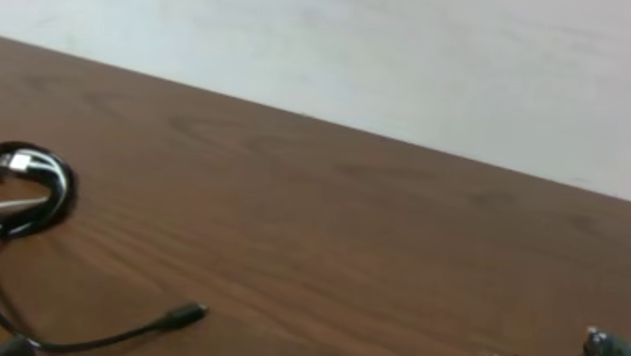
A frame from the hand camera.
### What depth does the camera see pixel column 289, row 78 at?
around 64.4 centimeters

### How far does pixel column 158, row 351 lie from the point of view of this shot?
around 30.8 centimeters

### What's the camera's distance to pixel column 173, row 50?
around 67.6 centimeters

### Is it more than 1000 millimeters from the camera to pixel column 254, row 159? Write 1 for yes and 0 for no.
0

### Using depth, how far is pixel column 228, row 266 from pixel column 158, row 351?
around 9.2 centimeters

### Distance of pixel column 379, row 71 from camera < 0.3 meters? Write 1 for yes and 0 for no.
0

